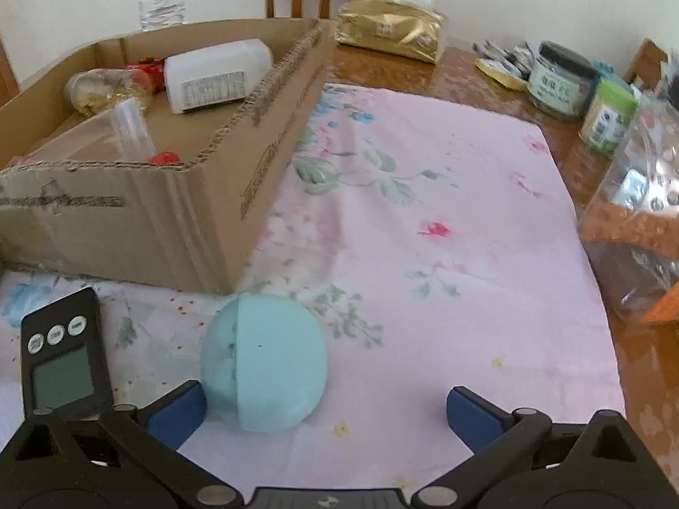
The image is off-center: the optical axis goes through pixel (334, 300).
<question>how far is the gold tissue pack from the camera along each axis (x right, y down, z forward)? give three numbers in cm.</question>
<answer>[6.7, -32.6, 35.5]</answer>
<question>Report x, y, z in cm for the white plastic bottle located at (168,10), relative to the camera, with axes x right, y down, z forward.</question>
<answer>[-21.1, -38.5, 35.1]</answer>
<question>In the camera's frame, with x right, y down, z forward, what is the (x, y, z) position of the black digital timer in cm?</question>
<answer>[-12.3, 3.2, 14.2]</answer>
